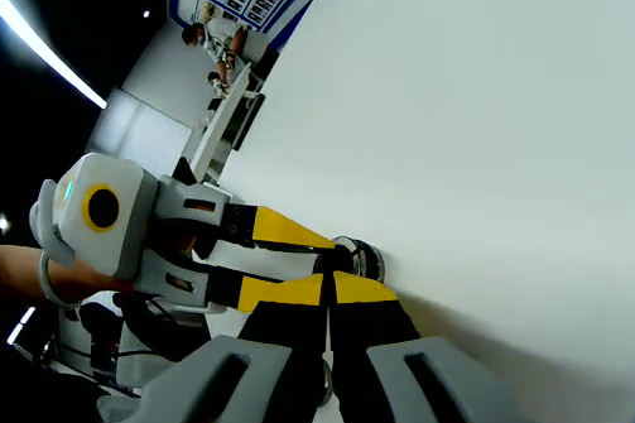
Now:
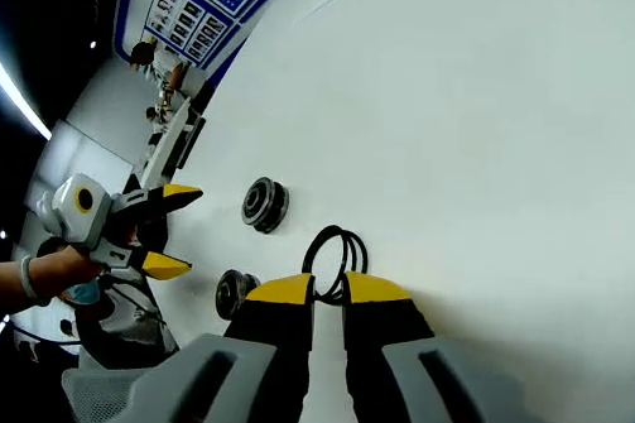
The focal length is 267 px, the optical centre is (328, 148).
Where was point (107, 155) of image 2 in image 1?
[166, 121]
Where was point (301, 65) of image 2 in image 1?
[391, 47]
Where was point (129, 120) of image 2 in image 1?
[189, 84]
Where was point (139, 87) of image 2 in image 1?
[199, 53]
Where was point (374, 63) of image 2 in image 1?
[524, 76]
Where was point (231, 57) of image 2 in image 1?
[294, 21]
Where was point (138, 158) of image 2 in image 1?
[197, 123]
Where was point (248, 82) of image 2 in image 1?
[315, 58]
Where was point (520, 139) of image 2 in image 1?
out of view
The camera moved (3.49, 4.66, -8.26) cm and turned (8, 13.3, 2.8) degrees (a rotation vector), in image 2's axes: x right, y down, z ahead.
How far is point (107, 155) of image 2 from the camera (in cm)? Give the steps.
In image 1: (166, 121)
Lens distortion: too large to triangulate
Depth ≈ 327.7 cm
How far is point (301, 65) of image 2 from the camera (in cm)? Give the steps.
In image 1: (391, 47)
Lens distortion: too large to triangulate
Depth ≈ 34.3 cm
